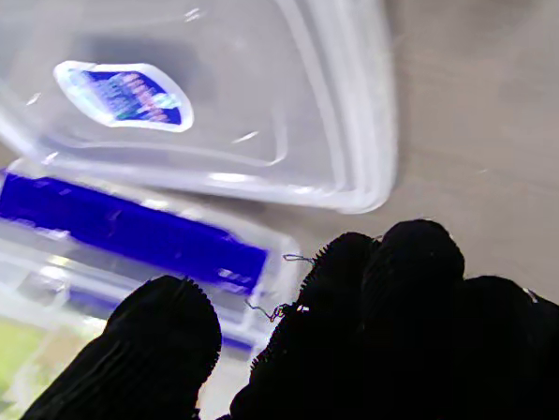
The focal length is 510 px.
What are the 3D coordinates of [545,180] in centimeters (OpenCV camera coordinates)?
(10.8, -1.2, 20.0)

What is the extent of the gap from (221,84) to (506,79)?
11.0 centimetres

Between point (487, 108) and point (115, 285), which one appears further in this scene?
point (115, 285)

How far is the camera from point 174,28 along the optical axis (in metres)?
0.194

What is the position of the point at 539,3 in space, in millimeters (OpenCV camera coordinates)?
(72, -57, 138)

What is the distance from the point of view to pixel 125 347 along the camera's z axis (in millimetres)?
93

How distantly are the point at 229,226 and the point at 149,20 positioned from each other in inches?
4.94

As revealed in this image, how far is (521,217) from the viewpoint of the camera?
228 millimetres

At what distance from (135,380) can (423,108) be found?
143 millimetres

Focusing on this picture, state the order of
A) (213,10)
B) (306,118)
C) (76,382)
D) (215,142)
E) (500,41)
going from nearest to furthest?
(76,382) → (500,41) → (213,10) → (306,118) → (215,142)

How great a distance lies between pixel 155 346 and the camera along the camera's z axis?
0.308 ft

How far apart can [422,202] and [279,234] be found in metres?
0.094

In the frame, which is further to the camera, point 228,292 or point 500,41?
point 228,292

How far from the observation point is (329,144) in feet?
0.732

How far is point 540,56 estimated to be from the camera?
15.2 cm

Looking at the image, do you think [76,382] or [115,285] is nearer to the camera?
[76,382]

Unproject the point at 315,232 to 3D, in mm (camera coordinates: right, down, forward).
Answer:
(22, 13, 303)

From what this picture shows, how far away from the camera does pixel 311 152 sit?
0.234m

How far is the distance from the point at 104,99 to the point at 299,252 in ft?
0.488

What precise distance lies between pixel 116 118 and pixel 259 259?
3.99 inches

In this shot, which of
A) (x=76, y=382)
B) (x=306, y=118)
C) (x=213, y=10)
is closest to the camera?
(x=76, y=382)

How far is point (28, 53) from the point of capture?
0.779 feet

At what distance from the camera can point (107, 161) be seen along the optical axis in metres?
0.287
